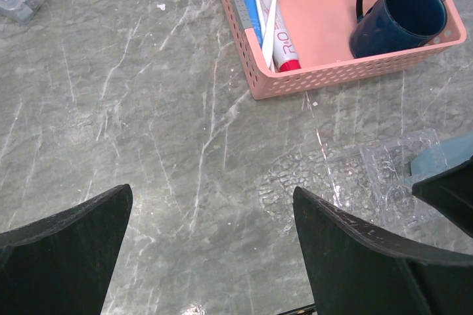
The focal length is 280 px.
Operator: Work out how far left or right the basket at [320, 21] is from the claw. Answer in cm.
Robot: 15.4 to the right
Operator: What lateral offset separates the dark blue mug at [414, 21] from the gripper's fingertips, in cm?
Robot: 27.5 to the right
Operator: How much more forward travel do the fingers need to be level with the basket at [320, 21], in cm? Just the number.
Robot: 36.1
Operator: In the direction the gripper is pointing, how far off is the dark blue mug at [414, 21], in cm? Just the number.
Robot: 32.6
